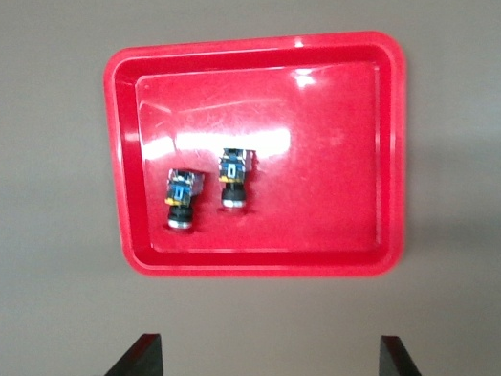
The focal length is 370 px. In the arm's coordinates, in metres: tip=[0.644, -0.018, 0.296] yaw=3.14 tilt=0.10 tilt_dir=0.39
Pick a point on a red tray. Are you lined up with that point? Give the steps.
Red tray: at (315, 102)
Where the gripper would land: (309, 237)
Gap right in the image ~ 0.011 m
Gap up in the image ~ 0.158 m
Image right, in the arm's axes = (cos(yaw), sin(yaw)) = (cos(3.14), sin(3.14)) = (-1.000, 0.002)
Image up, in the arm's axes = (-sin(yaw), cos(yaw)) = (-0.002, -1.000)
Move = gap right * image right + gap up * image up = 0.011 * (-1.000, 0.002) + 0.158 * (-0.002, -1.000) = (-0.011, -0.158) m
Goal = tip + move = (0.644, -0.018) + (-0.011, -0.158) = (0.633, -0.176) m
Distance to move = sqrt((-0.011)**2 + (-0.158)**2) = 0.158 m
Lined up (within 0.02 m)? 0.158 >= 0.02, so no
